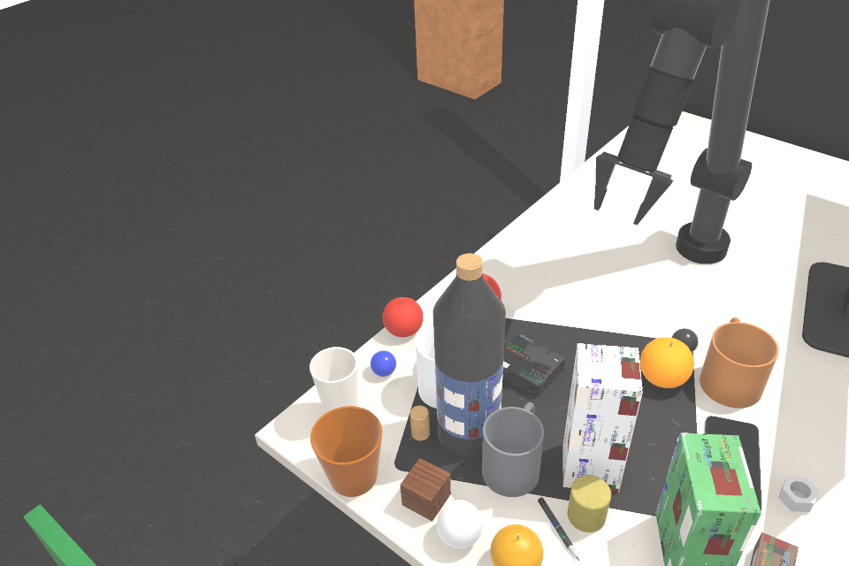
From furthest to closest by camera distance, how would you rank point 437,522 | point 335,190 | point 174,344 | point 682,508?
point 335,190 > point 174,344 > point 437,522 > point 682,508

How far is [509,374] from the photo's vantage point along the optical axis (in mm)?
1105

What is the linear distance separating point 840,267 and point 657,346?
1.458ft

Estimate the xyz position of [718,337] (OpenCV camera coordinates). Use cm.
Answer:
(42.9, 7.9, 108.3)

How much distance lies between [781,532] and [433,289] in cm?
63.5

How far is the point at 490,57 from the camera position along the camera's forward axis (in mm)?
3294

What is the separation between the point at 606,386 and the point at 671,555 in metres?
0.214

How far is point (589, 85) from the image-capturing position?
2.255 metres

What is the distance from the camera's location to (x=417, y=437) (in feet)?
3.396

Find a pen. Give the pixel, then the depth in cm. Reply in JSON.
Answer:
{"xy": [557, 526], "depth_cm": 92.6}

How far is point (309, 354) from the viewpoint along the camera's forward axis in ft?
7.158

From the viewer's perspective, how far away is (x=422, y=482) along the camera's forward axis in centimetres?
93.7

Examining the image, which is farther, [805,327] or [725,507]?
[805,327]

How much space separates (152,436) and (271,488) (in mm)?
383

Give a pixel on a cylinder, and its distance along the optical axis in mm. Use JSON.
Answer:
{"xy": [589, 503], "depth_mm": 895}

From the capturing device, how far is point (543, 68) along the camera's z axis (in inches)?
139.86

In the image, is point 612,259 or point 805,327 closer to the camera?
point 805,327

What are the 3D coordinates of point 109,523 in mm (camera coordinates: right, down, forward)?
(-757, 579, 1781)

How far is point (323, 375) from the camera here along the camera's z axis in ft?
3.457
